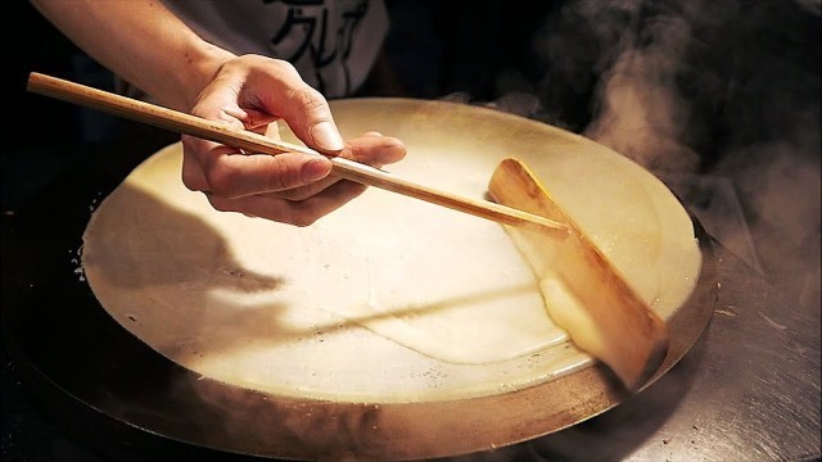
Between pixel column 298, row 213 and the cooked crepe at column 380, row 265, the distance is 6.5 cm.
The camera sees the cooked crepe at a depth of 72.8 cm.
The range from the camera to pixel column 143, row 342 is 64.3 cm.
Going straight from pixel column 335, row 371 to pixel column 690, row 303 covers 21.2 cm.
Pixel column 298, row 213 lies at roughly 70.0 cm from the camera.
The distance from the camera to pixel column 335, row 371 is 63.1 cm.
